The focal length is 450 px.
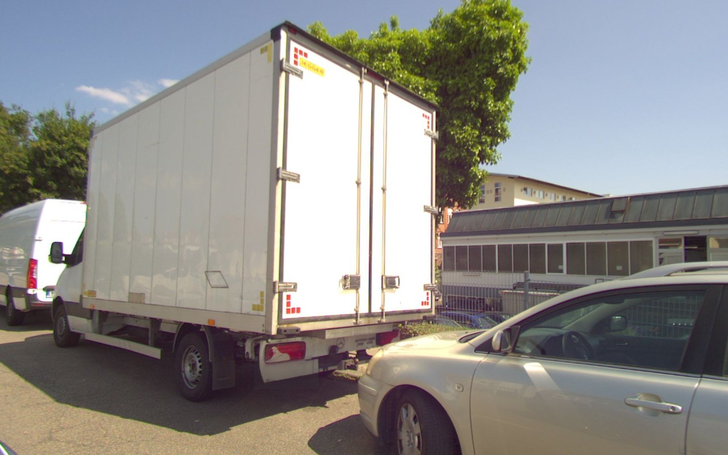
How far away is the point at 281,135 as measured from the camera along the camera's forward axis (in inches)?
144

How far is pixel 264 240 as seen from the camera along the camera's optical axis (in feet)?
12.1

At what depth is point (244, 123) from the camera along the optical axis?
398cm

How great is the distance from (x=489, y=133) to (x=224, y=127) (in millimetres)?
4858

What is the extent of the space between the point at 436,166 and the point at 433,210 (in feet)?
1.77

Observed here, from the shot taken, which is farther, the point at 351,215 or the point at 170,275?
the point at 170,275

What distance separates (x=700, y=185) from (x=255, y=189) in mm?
27993

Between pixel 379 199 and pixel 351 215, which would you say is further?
pixel 379 199

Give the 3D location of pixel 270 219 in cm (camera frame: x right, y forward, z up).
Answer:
(-75, 366, 7)

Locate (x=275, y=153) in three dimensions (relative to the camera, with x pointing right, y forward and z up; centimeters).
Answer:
(-71, 368, 58)

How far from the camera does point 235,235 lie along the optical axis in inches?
156

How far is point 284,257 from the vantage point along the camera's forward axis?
3640 millimetres

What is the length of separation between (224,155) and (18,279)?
26.3ft

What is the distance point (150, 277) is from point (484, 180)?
5.79m

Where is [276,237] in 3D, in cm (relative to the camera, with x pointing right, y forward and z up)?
(-69, 359, -7)

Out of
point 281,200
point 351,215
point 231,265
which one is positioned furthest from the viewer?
point 351,215

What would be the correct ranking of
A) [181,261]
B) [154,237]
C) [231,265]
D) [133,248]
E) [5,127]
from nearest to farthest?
[231,265], [181,261], [154,237], [133,248], [5,127]

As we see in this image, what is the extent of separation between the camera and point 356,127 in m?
4.38

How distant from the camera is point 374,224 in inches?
176

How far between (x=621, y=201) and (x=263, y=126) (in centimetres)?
2825

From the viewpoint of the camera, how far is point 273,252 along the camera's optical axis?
3596 mm

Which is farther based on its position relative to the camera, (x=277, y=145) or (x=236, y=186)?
(x=236, y=186)

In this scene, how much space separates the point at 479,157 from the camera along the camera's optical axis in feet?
24.7
